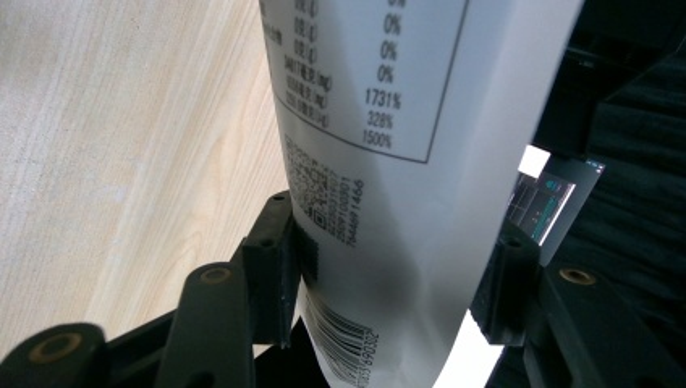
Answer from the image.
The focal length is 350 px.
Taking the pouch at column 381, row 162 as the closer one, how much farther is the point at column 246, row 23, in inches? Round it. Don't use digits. six inches
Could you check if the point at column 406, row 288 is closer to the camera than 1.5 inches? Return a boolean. false
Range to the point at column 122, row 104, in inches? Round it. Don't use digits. six inches
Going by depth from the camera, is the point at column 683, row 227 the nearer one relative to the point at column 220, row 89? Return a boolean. false
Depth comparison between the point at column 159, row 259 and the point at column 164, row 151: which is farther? the point at column 159, row 259
